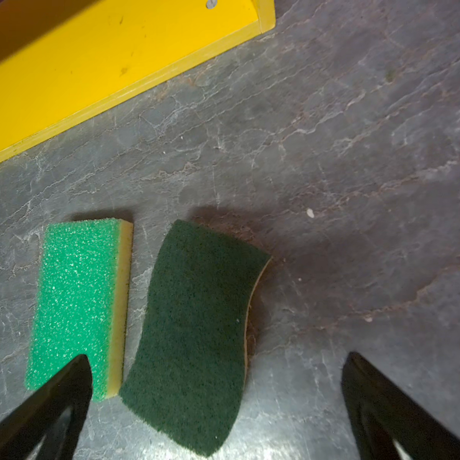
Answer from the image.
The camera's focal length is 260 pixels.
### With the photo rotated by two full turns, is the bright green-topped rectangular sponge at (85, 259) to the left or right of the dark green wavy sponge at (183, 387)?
Left

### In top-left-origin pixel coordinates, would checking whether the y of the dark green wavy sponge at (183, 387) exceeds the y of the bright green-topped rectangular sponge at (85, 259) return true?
Yes

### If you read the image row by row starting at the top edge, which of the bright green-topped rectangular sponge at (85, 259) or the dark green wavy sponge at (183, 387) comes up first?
The bright green-topped rectangular sponge

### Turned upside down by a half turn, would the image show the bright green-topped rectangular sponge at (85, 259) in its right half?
Yes

